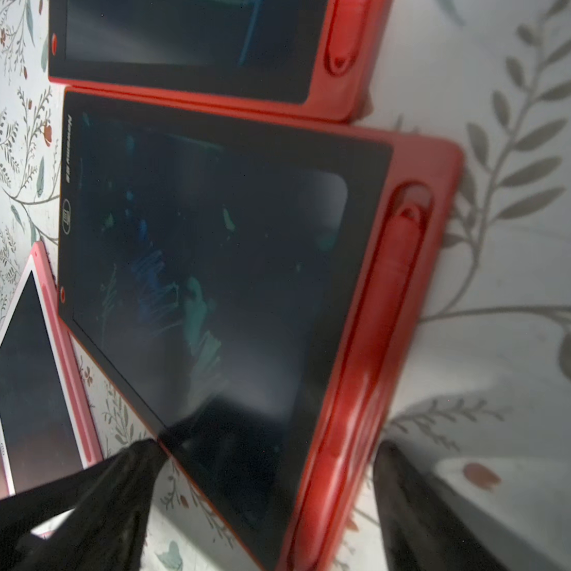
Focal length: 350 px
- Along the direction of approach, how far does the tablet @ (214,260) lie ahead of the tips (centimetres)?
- 4.3 cm
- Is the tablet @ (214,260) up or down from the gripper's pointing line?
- up
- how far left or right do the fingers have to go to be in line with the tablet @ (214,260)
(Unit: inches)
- left 0.7 in
